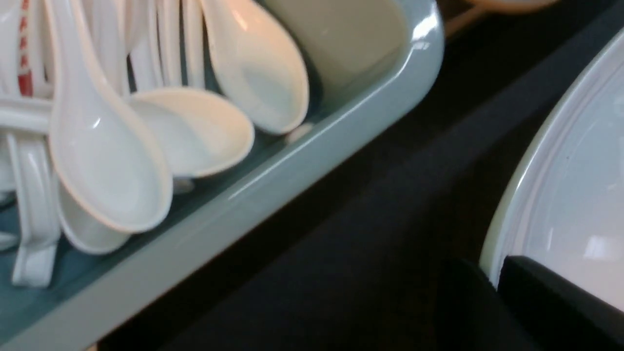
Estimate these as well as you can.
Input: Check whether the distance from the camera to the spot at pixel [37, 267] is below 15in.
Output: yes
Input: If I'm looking through this camera, how far away is the spot at pixel [572, 321] in inches? Tell me briefly.
Output: I'd estimate 3.4in.
Input: Of the spot at pixel [316, 224] and the spot at pixel [350, 139], which is a longer way from the camera? Tell me briefly.
Output: Probably the spot at pixel [316, 224].
Input: how far away is the spot at pixel [37, 267] from the spot at pixel [350, 139]
I need it in inches. Tell me briefly.
Output: About 5.9in apart.
